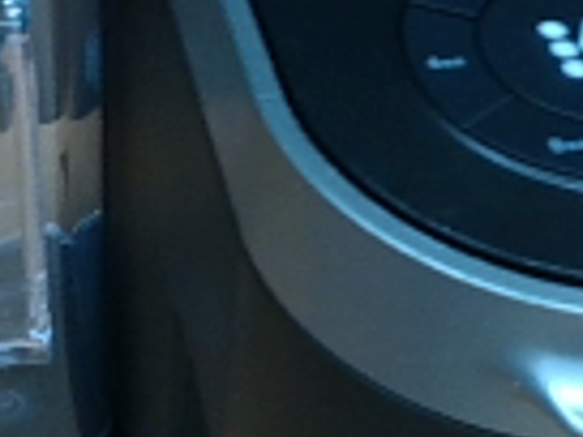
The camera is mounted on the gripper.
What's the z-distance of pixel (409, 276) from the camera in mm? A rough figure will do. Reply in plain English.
About 197 mm from the camera.
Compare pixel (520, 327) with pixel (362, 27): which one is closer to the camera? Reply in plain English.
Pixel (520, 327) is the nearer one.
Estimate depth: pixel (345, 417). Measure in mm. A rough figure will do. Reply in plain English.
231 mm or so.
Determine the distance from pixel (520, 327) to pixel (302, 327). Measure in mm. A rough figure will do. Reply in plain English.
Close to 45 mm.
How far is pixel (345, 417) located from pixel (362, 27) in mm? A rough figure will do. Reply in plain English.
Around 68 mm.
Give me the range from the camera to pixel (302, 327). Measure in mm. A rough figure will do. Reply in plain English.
The camera is 226 mm from pixel (302, 327).
